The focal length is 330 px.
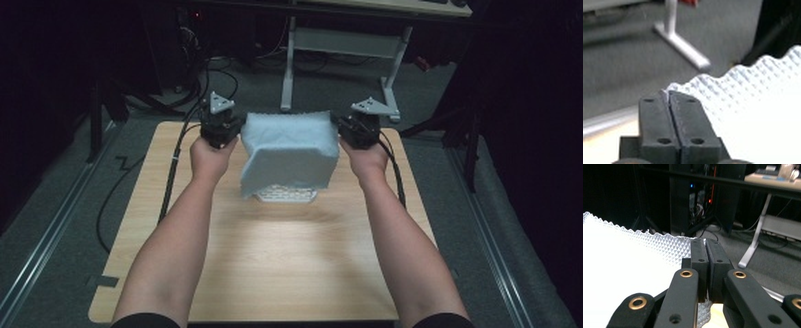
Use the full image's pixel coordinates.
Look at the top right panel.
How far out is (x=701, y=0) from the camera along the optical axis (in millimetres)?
2240

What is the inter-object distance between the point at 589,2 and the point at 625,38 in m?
0.325

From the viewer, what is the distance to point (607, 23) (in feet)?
6.152

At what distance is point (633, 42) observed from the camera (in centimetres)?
172.8

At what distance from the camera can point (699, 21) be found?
1995 millimetres

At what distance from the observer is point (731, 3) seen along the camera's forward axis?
2247 mm

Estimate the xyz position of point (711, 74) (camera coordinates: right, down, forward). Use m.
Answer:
(0.083, -0.033, 1.572)

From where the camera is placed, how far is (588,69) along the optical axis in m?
1.499

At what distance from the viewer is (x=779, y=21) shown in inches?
59.25

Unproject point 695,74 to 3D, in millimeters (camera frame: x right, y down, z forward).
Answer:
(7, -34, 1556)

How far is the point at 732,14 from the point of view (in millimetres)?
2109

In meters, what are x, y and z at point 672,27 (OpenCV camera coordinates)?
(-0.110, -0.284, 1.744)

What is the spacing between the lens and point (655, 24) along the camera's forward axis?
6.079ft
